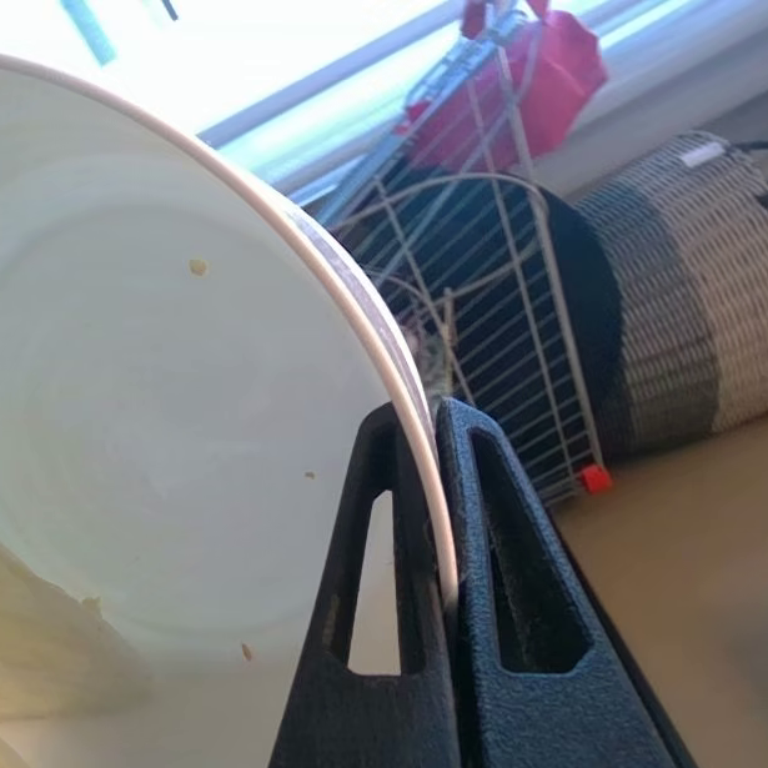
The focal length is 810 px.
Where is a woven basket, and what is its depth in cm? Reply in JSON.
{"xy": [726, 326], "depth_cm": 102.7}
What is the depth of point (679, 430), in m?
1.10
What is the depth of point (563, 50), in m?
0.92
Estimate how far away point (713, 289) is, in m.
1.02
